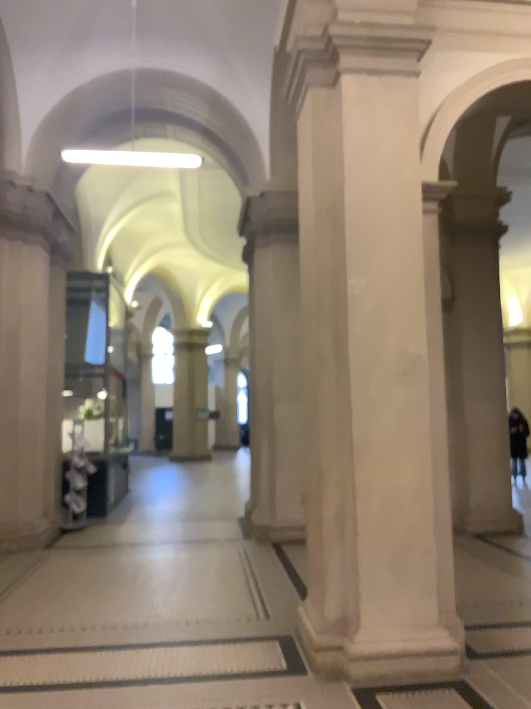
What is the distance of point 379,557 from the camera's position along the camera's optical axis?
12.3ft

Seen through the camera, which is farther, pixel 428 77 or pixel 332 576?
pixel 428 77

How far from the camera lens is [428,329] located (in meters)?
4.08

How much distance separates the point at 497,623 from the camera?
442cm

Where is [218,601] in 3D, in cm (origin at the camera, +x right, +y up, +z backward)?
(-38, -209, -488)

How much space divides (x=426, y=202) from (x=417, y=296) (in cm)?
67

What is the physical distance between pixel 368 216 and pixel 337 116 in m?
0.73

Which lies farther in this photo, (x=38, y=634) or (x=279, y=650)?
(x=38, y=634)

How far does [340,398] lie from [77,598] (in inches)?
114

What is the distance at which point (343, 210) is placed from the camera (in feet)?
13.1

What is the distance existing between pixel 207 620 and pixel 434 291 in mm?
2955

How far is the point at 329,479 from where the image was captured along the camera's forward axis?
159 inches

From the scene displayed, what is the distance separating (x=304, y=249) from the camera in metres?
4.48

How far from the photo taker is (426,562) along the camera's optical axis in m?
3.92

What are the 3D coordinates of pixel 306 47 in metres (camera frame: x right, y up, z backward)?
(0.31, 2.19, -4.35)

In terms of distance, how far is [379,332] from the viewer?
12.9ft

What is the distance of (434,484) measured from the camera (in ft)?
13.3

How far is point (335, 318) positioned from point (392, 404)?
69 cm

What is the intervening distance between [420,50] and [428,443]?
9.02 ft

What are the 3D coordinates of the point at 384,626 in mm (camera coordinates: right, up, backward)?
(748, -1737, -3699)
